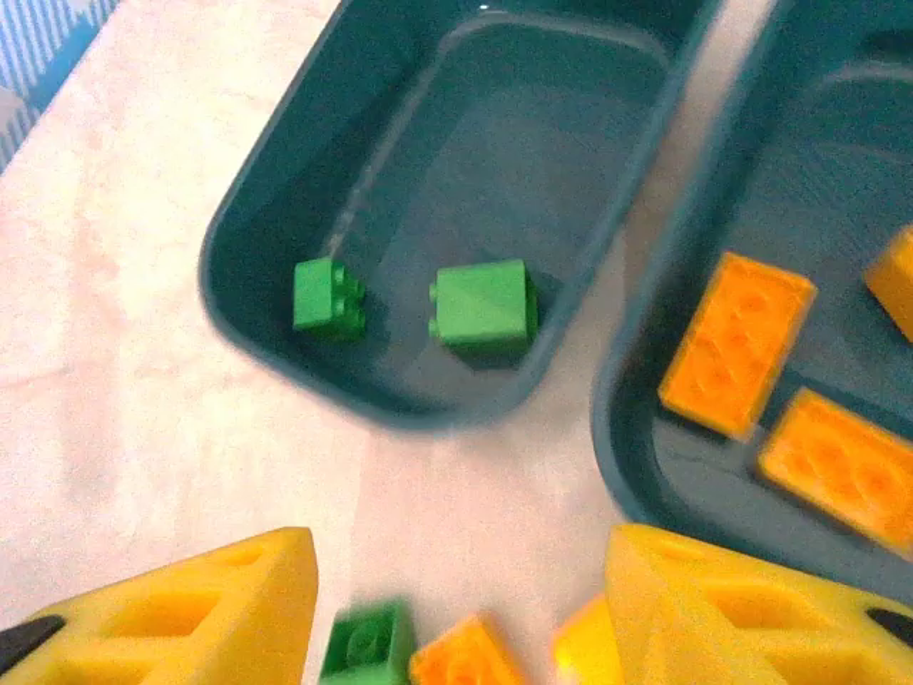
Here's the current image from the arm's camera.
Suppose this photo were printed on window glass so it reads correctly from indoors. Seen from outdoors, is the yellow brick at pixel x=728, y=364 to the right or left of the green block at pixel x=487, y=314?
left
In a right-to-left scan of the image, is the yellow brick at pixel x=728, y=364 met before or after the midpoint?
before
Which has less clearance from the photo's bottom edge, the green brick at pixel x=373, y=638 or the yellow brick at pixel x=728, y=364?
the green brick
